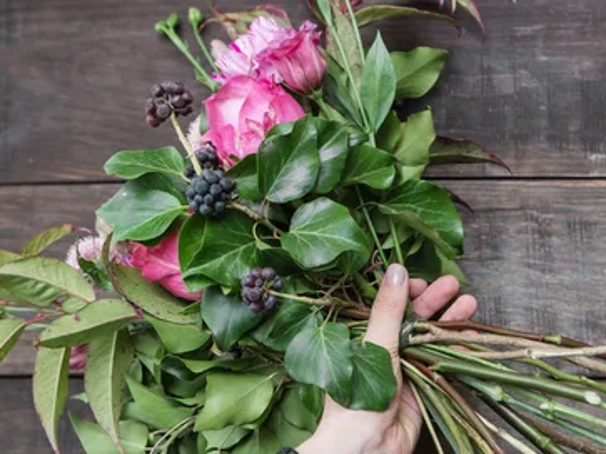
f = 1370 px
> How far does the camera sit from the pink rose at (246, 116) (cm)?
83.6 centimetres
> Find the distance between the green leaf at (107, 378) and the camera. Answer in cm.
87.9 centimetres
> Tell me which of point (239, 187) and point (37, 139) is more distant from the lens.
Point (37, 139)
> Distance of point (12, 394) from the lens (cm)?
101.4 centimetres
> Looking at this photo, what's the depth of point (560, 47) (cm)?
99.3 centimetres
